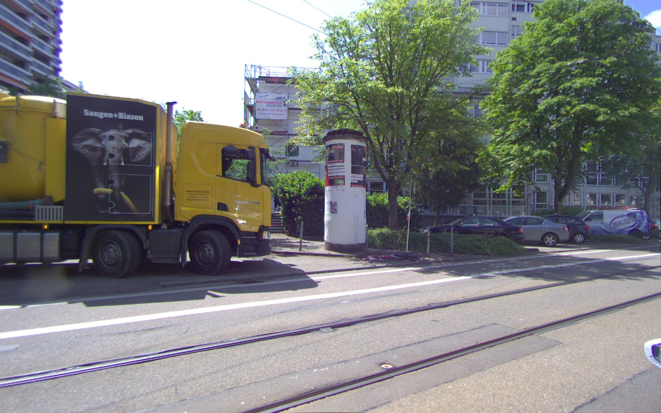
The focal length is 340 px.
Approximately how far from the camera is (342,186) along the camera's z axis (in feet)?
39.1

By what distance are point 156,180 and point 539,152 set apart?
1866 centimetres

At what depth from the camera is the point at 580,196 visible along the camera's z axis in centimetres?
4034

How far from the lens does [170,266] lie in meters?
7.95

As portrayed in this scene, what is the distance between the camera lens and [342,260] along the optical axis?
10312mm

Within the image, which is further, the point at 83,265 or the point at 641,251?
the point at 641,251

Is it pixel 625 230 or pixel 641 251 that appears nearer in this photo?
pixel 641 251

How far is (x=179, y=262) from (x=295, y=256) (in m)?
3.38

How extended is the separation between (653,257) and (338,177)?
11.2 meters

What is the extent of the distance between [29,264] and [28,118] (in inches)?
139

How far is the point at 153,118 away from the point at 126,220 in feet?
7.38

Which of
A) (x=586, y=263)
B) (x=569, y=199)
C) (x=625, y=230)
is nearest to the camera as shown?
(x=586, y=263)

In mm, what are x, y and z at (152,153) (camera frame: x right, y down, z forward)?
(-4037, -1186, 7571)

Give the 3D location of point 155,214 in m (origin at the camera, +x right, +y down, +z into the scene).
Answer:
(-4.01, 0.13, 7.65)

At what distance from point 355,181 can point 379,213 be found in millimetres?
7429

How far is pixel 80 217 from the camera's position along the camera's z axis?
7184 millimetres

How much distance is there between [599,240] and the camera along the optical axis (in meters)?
18.5

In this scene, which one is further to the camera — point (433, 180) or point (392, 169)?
point (433, 180)

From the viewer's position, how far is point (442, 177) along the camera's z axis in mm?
20402

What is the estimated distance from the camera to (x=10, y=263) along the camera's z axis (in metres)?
8.21

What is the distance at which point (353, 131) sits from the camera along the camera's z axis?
39.6 feet

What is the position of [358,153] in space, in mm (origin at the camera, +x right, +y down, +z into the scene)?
(924, -1908, 12132)

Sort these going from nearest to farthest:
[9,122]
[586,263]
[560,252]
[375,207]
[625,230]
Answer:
[9,122] < [586,263] < [560,252] < [375,207] < [625,230]
